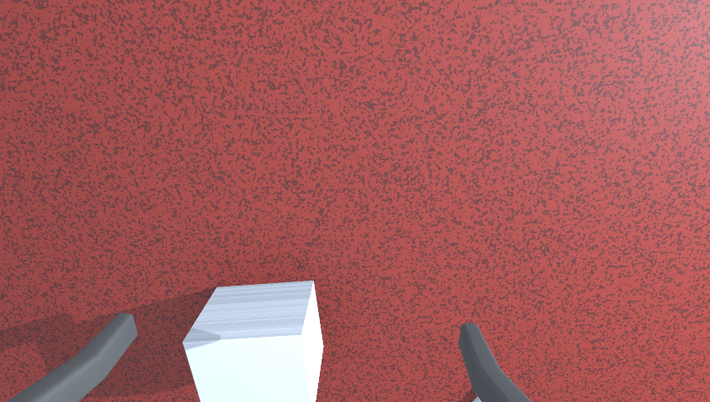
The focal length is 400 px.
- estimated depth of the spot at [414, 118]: 0.189 metres
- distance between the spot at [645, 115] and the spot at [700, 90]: 0.025 metres
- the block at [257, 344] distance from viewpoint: 0.180 metres
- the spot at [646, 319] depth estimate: 0.225 metres
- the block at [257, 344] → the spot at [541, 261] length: 0.150 metres
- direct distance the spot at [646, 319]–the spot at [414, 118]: 0.175 metres
